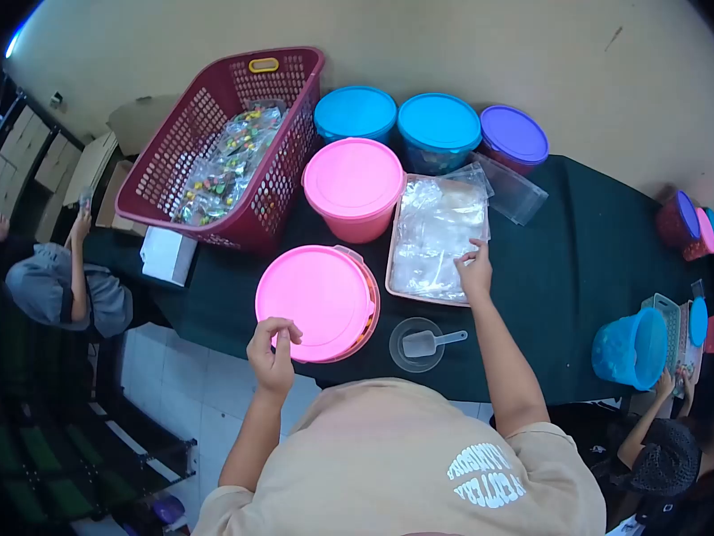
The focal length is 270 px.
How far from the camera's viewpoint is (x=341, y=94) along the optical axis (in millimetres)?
624

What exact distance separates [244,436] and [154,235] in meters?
0.818

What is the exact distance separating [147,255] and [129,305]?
0.202 m

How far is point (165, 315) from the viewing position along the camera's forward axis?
28.26 inches

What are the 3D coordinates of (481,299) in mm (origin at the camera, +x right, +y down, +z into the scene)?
(234, 60, 478)

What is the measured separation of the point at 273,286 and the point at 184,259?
46.0 centimetres

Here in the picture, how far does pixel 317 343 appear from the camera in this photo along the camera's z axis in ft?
1.495

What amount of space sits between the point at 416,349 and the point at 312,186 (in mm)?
429

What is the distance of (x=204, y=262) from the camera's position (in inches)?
29.10

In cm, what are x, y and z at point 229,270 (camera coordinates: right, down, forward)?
(-35.9, 0.6, 71.4)

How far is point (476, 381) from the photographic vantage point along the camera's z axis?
1.691 feet

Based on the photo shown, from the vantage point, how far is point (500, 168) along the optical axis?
2.008 feet

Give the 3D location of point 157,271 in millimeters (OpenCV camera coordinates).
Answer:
(-664, 10, 735)

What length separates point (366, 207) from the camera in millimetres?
546

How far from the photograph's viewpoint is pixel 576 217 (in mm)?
630

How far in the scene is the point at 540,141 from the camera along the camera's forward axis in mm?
560

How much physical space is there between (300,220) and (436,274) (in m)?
0.389
